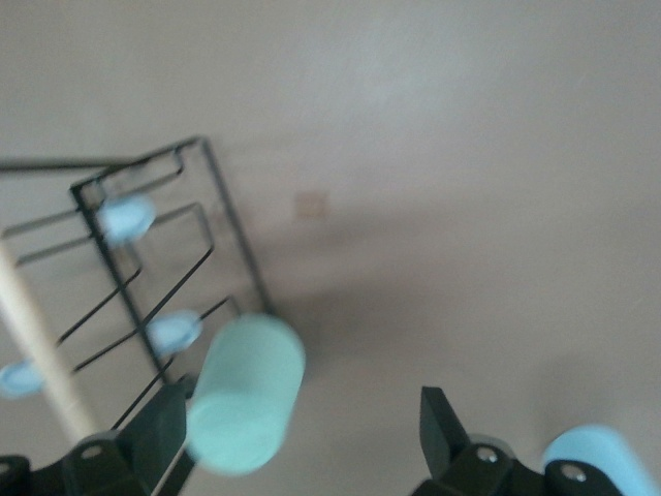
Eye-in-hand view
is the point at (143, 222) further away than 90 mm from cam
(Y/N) Y
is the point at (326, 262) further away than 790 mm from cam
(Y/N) N
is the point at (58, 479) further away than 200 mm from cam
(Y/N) N
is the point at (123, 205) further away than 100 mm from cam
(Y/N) Y
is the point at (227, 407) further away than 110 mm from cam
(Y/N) Y
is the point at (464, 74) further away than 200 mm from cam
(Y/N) Y
